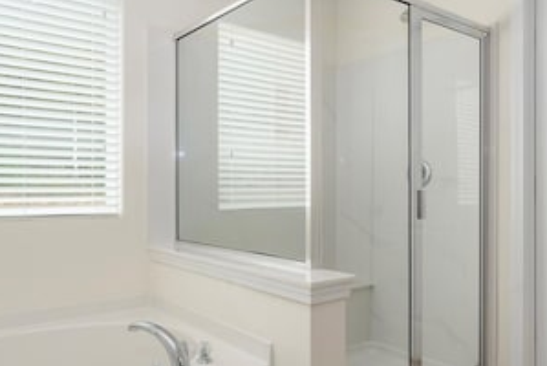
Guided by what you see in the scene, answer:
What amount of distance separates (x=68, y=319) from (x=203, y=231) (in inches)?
28.6

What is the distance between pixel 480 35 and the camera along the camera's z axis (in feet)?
8.06

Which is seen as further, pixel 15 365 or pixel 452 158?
pixel 452 158

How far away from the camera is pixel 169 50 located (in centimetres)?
258

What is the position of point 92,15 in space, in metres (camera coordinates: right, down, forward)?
(-0.85, -0.78, 2.37)

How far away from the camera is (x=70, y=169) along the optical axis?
2298 mm

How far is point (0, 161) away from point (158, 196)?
716 millimetres

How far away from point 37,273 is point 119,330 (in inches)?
17.3

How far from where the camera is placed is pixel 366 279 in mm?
2085

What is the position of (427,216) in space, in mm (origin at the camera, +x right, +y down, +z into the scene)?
(706, 158, 2245)

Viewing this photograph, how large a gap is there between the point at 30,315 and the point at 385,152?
171 cm

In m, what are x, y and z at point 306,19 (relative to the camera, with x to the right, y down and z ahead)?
(0.12, -0.59, 1.81)

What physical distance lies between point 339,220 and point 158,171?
1042 millimetres

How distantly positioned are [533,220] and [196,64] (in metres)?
1.80

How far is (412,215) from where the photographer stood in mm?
2190

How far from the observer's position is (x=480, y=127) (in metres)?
2.46

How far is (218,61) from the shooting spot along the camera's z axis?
239 cm

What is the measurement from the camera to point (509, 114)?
7.82 ft

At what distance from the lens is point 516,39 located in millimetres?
2344

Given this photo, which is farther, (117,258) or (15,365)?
(117,258)
